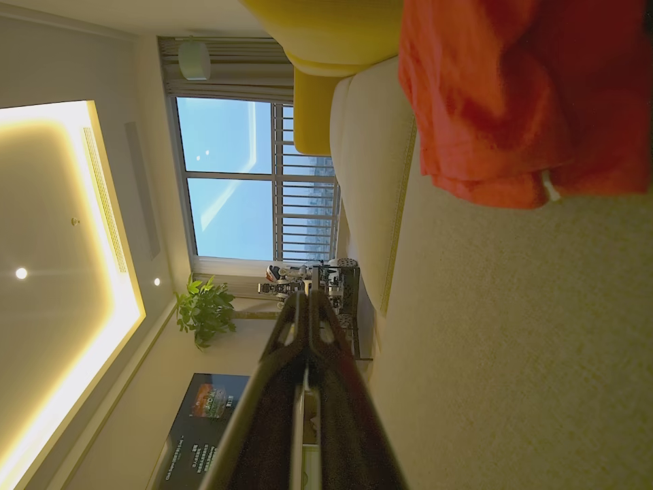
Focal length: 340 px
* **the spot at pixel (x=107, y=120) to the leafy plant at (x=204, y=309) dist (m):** 2.022
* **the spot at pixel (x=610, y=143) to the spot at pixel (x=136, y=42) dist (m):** 4.147
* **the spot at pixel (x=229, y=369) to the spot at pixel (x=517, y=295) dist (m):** 3.470
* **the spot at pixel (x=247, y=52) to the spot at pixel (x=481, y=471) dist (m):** 3.823
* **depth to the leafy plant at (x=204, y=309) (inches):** 140.1
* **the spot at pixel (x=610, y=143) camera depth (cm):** 12.7
